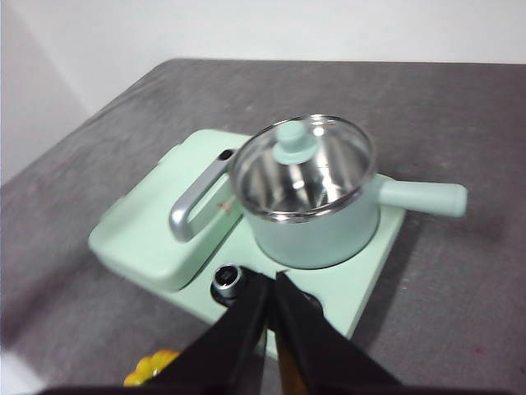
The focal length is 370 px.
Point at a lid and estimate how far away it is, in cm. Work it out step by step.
Position in the image: (300, 170)
Edge pixels: (234, 191), (373, 144)
Span in pixels = sqrt((373 - 234)^2 + (191 - 144)^2) = 147 px
Real span ≈ 15.2 cm
Distance = focal length * real span / span in pixels = 370 * 15.2 / 147 = 38.3 cm
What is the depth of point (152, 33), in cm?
106.3
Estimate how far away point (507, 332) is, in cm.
36.1
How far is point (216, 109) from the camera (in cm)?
82.0
